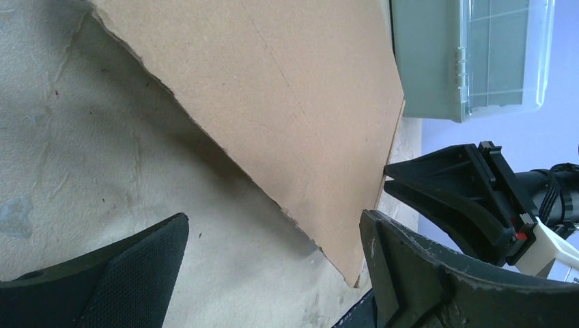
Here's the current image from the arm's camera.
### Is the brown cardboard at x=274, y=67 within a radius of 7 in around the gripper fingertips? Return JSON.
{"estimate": true}

